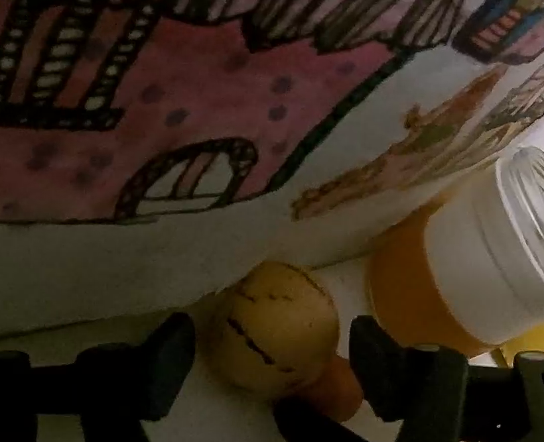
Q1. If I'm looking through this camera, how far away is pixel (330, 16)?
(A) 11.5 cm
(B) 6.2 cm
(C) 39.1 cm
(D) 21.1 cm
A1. B

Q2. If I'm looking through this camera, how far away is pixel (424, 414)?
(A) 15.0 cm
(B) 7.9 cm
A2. B

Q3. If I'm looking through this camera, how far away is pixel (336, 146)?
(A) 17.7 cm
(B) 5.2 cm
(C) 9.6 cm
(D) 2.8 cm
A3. C

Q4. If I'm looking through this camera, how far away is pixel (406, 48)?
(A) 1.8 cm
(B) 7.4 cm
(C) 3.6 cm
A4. B

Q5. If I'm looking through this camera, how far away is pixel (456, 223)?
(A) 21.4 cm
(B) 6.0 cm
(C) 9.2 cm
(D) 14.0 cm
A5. A

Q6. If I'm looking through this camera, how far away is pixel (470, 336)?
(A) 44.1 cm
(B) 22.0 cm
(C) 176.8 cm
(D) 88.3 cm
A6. B

